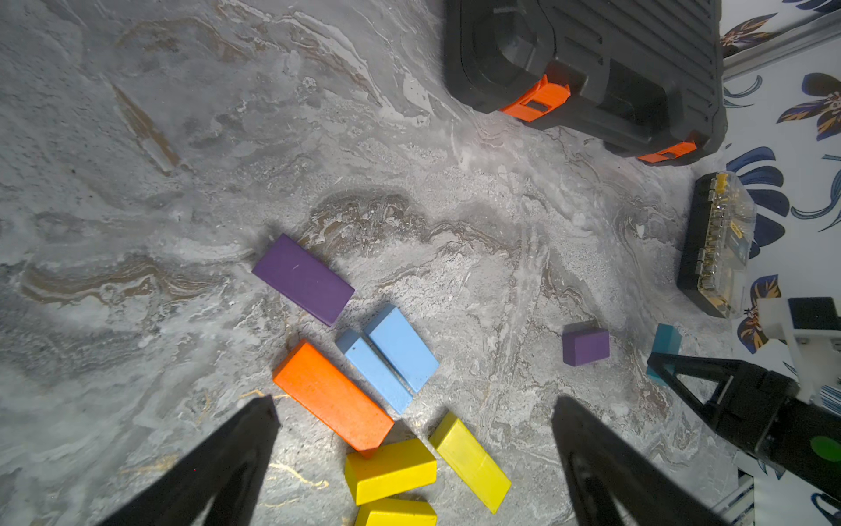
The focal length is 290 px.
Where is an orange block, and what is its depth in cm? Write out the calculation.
Location: (308, 377)
Opposite edges: (286, 357), (381, 442)
Size in pixels = sqrt((381 - 286)^2 + (442 - 357)^2) = 127 px
Real size ≈ 8.9 cm
Depth = focal length * real size / size in pixels = 290 * 8.9 / 127 = 20.3 cm
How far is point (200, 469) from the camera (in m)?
0.07
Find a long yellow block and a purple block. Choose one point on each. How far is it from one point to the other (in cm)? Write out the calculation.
Long yellow block: at (465, 455), depth ≈ 24.4 cm
Purple block: at (302, 278), depth ≈ 19.0 cm
Offset in the image plane ≈ 18.3 cm
Depth offset = 24.4 - 19.0 = 5.4 cm
Total distance = sqrt(offset in the image plane^2 + depth offset^2) = sqrt(18.3^2 + 5.4^2) = 19.1 cm
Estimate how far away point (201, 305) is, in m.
0.18
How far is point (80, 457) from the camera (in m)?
0.15
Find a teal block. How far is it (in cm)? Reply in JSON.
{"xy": [667, 338], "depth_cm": 35.5}
